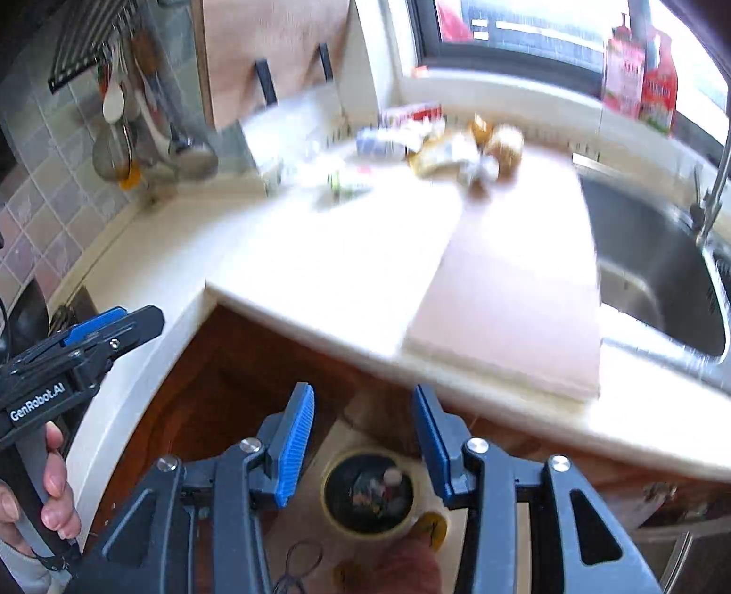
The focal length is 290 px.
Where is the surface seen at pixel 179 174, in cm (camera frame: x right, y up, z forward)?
(-39.2, 26.7, 48.0)

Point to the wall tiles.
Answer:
(40, 178)

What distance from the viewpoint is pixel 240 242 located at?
1.188ft

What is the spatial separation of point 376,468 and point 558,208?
82.1cm

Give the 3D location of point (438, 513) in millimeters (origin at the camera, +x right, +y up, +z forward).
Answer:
(220, -634, 655)

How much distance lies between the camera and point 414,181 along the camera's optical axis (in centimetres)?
37.7

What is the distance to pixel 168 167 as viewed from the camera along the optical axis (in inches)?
17.73

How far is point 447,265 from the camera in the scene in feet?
0.854

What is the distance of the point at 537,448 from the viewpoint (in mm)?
279

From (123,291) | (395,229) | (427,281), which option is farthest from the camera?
(123,291)

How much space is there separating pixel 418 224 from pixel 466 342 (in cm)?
15.9

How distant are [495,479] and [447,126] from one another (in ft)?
2.056

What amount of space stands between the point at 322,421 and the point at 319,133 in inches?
30.17

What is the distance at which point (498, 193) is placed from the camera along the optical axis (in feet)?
1.049

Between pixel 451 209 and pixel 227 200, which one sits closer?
pixel 451 209

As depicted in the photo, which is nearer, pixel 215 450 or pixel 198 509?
pixel 198 509

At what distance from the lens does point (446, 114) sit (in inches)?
20.43

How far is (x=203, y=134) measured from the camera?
0.381 metres
